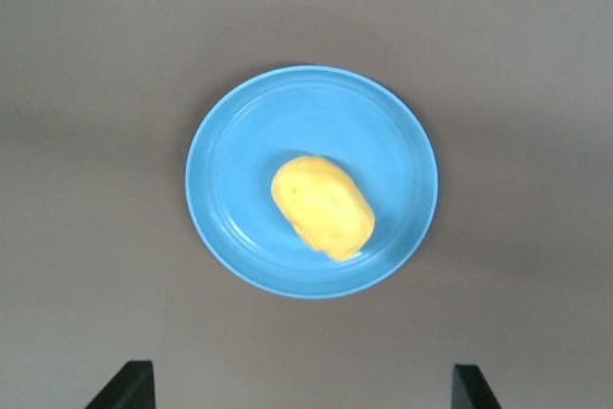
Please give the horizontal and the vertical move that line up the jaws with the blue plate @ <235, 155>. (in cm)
left 7cm, then up 6cm
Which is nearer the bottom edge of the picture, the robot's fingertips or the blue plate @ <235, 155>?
the robot's fingertips
